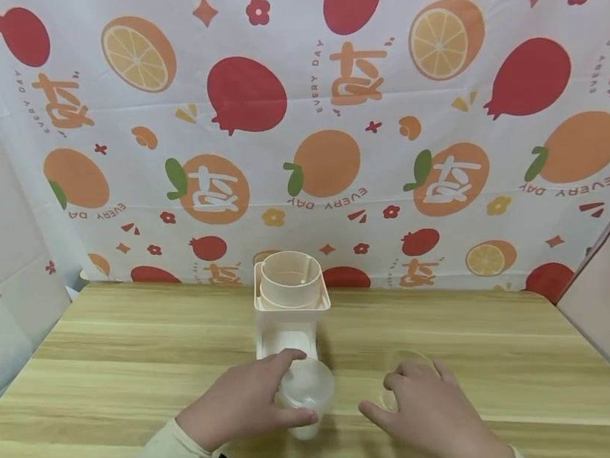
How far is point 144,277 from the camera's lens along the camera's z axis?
2.443 feet

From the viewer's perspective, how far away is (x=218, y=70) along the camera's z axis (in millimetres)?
466

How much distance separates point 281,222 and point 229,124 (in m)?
0.223

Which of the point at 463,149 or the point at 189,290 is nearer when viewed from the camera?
the point at 463,149

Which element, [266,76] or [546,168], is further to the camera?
[546,168]

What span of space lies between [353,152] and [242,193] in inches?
7.96

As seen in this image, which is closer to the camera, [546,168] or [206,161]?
[206,161]

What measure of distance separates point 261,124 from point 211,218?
0.219 metres

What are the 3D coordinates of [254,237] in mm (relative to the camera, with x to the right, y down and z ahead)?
(-99, 18, 676)

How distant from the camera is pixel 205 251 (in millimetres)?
693

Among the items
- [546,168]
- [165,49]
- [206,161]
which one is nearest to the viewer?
[165,49]

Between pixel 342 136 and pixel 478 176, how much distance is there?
26.9cm

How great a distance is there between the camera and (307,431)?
1.682 feet

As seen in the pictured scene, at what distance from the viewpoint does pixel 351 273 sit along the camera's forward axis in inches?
30.19

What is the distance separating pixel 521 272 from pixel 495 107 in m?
0.419

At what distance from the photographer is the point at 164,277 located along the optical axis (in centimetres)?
74.7

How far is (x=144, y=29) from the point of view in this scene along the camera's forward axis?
43.1 cm

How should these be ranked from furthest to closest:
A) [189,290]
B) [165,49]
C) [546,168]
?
[189,290] → [546,168] → [165,49]

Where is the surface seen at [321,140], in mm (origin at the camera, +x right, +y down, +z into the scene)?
(25, -154, 554)

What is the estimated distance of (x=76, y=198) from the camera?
1.937 feet

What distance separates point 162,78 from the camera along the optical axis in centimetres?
47.2

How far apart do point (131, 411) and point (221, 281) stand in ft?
1.054

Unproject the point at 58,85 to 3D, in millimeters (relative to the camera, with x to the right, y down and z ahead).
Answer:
(-355, -230, 460)
